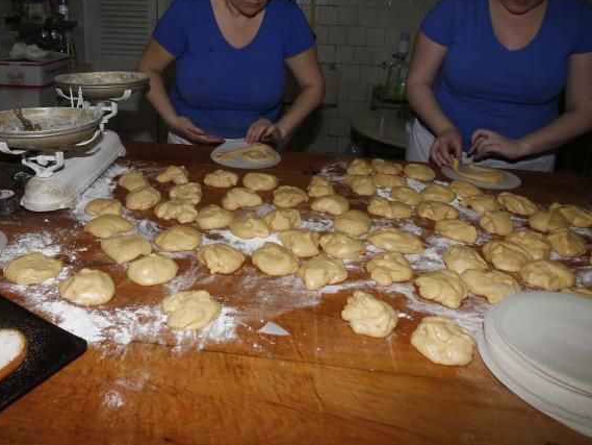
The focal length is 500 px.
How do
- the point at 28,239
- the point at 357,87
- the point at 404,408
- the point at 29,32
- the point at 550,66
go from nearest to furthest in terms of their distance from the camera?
the point at 404,408 → the point at 28,239 → the point at 550,66 → the point at 29,32 → the point at 357,87

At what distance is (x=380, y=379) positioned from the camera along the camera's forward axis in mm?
1136

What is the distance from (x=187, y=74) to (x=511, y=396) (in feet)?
6.65

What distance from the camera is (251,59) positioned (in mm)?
2483

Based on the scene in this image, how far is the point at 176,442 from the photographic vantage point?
2.96ft

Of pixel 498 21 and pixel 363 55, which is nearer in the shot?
pixel 498 21

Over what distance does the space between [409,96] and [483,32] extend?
43cm

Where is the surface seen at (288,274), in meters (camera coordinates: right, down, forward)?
(-0.03, 0.15, 1.47)

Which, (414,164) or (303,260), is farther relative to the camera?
(414,164)

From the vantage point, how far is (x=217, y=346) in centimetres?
115

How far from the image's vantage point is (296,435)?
96 centimetres

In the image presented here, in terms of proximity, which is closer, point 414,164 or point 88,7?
point 414,164

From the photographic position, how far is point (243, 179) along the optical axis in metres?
2.06

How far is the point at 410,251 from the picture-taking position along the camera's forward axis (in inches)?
66.2

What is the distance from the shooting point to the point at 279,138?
2.55 meters

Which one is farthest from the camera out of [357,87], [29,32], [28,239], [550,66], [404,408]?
[357,87]

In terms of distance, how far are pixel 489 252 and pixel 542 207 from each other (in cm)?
55

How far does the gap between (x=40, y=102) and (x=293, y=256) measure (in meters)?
3.53

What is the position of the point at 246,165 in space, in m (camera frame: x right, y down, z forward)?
(-0.23, -0.26, 2.21)

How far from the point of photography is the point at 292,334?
123 cm

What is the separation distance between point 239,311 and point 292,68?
175 centimetres

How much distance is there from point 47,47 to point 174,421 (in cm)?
495

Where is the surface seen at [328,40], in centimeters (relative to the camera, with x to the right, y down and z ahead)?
(33, -196, 535)
